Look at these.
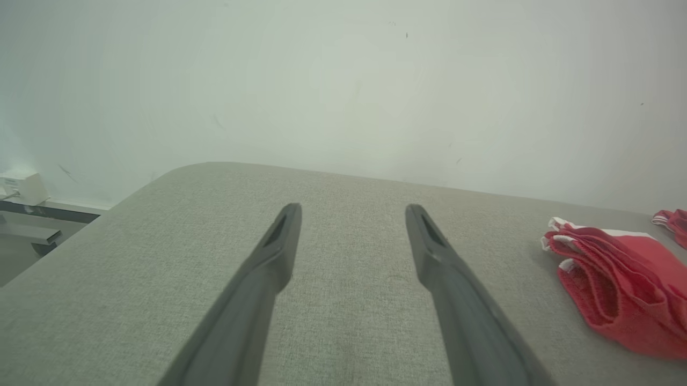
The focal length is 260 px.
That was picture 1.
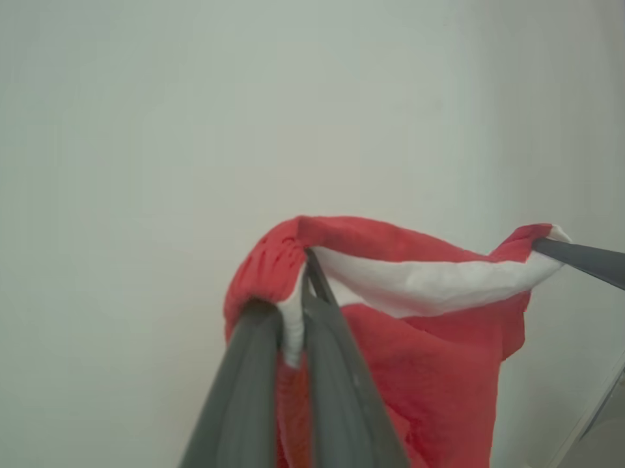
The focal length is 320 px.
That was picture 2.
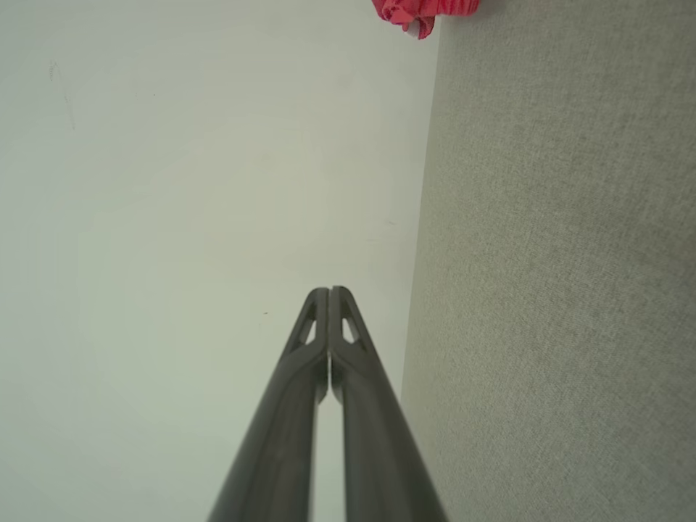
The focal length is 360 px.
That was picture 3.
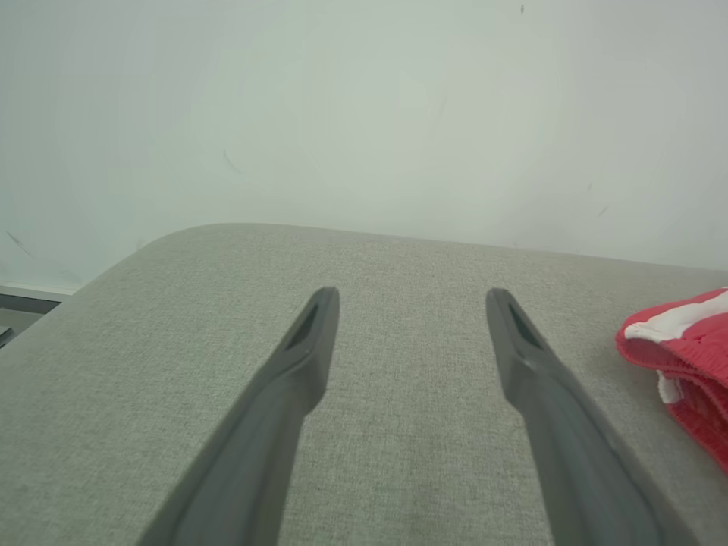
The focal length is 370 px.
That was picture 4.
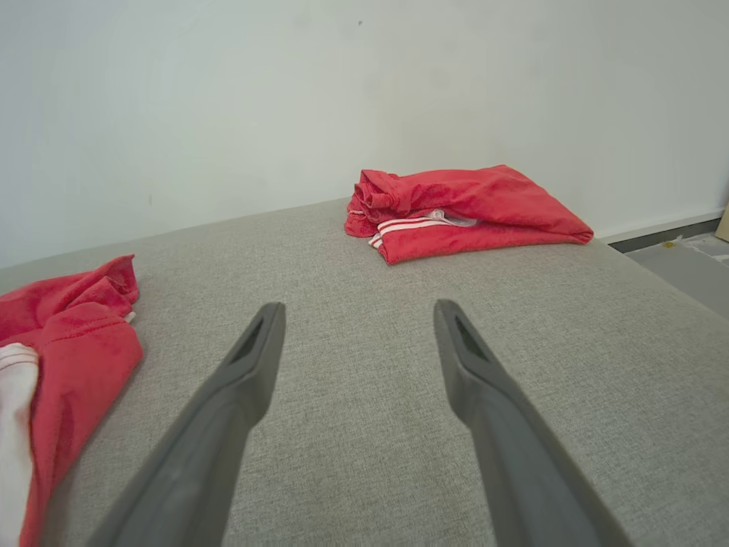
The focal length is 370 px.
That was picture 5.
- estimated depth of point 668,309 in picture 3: 5.1 inches.
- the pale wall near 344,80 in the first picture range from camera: 22.0 inches.
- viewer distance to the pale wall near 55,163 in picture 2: 9.3 inches.
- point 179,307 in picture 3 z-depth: 23.5 inches.
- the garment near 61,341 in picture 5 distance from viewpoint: 8.5 inches.
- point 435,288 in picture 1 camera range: 3.2 inches.
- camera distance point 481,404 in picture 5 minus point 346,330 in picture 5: -7.2 inches.
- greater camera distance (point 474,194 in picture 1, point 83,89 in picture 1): Point 83,89 in picture 1.
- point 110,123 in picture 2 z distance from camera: 10.3 inches.
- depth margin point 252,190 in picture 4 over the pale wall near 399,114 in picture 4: 3.5 inches.
